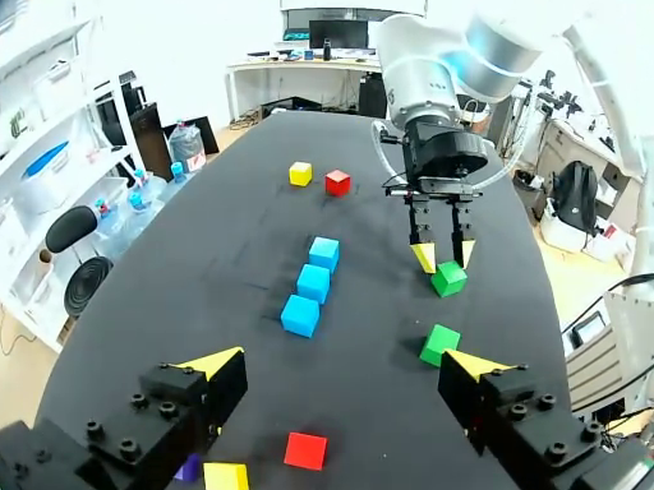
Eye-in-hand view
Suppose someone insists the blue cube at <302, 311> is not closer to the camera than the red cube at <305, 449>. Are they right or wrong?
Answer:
right
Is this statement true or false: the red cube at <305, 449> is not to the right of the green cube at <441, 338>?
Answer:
true
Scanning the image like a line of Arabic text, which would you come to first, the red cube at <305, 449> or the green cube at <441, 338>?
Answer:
the green cube
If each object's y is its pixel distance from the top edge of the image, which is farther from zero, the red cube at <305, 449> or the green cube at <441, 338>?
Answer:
the red cube
